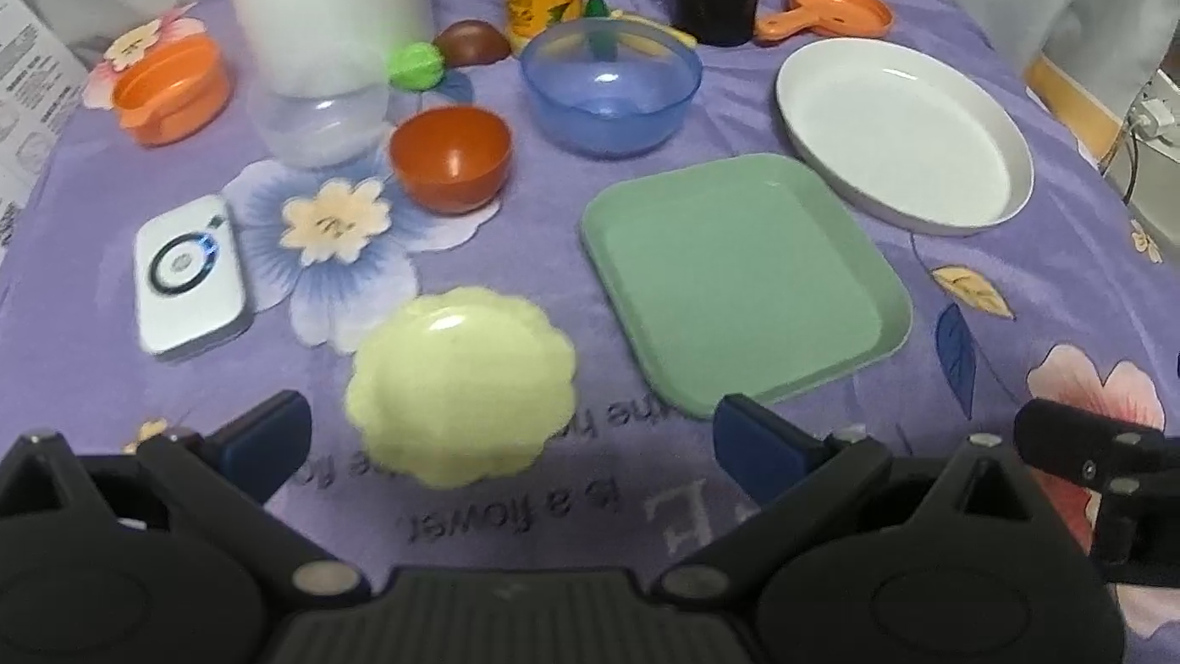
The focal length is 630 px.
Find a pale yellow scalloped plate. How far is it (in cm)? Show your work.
Position in the image: (461, 388)
Edge pixels: (345, 413), (576, 360)
Size in the image = √((576 − 345)² + (413 − 360)²) = 237 px
Actual size ≈ 9.8 cm
Depth = focal length × actual size ÷ size in the image = 630 × 9.8 ÷ 237 = 26.1 cm
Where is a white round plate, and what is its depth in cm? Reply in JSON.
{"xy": [906, 134], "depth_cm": 34.2}
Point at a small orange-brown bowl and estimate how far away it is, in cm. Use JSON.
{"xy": [451, 159], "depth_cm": 33.3}
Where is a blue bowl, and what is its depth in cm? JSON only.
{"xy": [609, 87], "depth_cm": 38.6}
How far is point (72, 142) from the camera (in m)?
0.397
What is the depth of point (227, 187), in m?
0.355
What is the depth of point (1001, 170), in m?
0.317
